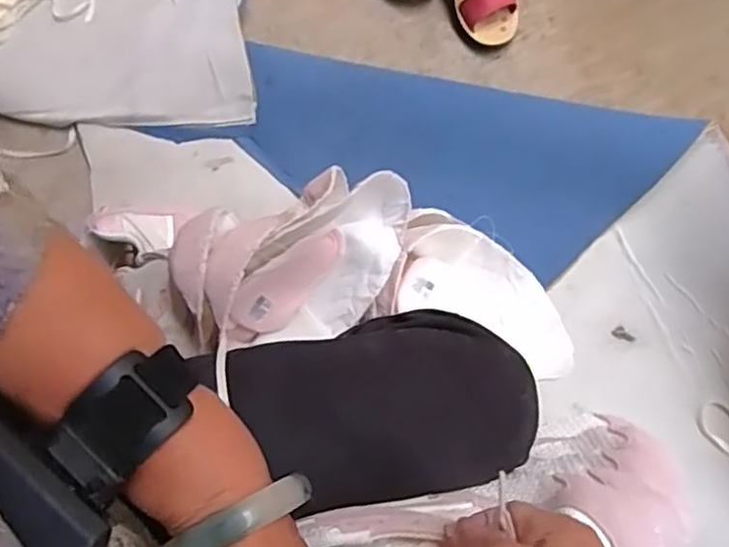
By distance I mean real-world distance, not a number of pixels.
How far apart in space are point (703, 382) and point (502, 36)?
520 millimetres

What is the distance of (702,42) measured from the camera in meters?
0.98

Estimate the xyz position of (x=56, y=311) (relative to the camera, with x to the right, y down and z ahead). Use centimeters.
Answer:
(-11.9, 1.5, 25.4)

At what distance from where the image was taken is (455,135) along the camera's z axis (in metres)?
0.85

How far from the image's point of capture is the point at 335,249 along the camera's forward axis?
2.078 feet

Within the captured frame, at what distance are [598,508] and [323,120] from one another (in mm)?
631

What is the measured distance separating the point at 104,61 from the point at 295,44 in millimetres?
264

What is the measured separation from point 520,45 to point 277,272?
1.890 ft

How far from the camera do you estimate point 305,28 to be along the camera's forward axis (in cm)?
96.6

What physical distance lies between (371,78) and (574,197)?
11.70 inches

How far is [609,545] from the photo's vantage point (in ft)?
1.12

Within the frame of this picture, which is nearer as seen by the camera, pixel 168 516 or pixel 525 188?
pixel 168 516

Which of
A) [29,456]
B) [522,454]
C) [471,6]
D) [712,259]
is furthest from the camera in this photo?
[471,6]

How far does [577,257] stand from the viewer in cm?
84.6

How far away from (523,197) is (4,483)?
0.72 meters

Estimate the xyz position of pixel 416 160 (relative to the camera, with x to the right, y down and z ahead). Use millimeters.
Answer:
(64, -145, 861)

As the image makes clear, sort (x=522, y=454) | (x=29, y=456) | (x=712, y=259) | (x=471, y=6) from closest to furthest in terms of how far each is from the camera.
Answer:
(x=29, y=456)
(x=522, y=454)
(x=712, y=259)
(x=471, y=6)

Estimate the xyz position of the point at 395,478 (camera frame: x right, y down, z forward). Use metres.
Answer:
(0.017, 0.114, 0.373)

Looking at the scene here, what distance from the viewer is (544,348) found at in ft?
2.32

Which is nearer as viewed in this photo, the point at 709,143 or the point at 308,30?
the point at 709,143

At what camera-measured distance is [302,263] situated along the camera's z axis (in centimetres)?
61.3

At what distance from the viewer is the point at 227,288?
450 millimetres

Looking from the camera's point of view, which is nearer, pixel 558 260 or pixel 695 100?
pixel 558 260
